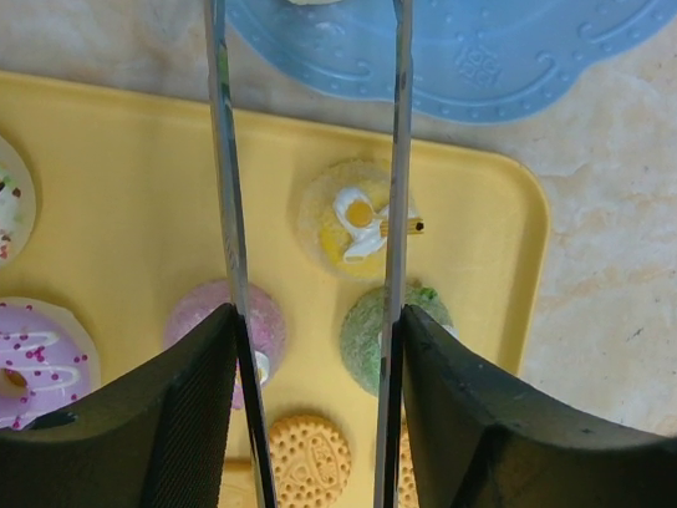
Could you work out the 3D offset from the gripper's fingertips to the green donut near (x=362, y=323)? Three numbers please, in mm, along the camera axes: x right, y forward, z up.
20, 96, -14
